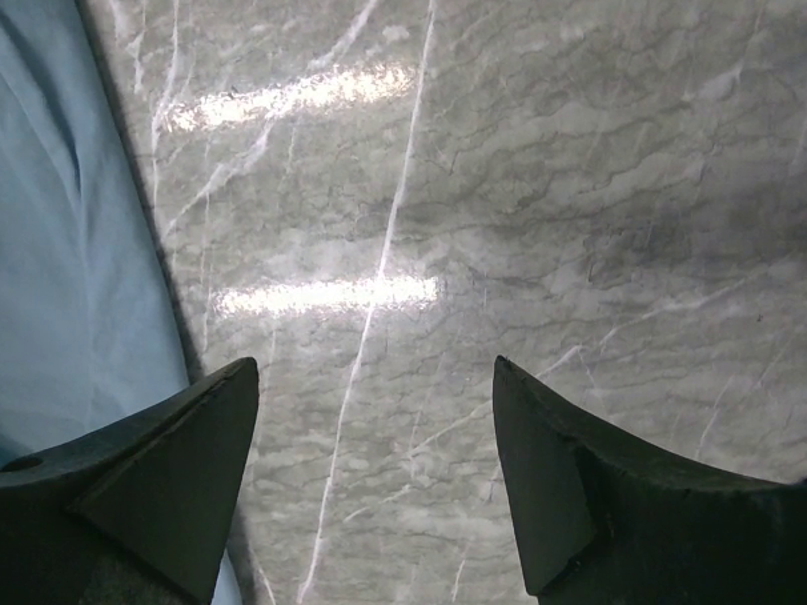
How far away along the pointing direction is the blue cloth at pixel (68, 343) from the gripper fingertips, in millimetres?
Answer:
76 millimetres.
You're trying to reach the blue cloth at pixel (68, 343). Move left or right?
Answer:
Left.
